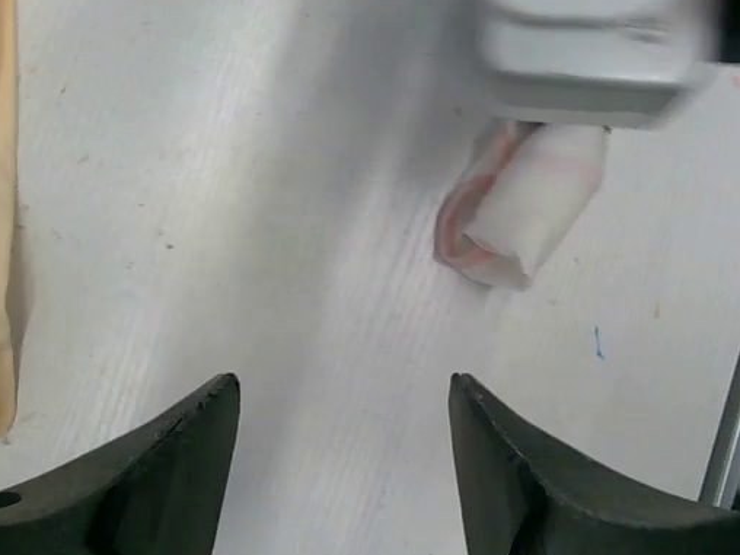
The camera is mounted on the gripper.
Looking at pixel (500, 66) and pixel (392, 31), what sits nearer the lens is pixel (500, 66).
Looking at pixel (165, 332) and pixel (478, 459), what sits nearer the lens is pixel (478, 459).
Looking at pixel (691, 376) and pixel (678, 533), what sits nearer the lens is pixel (678, 533).
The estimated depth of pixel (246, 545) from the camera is 241 mm.
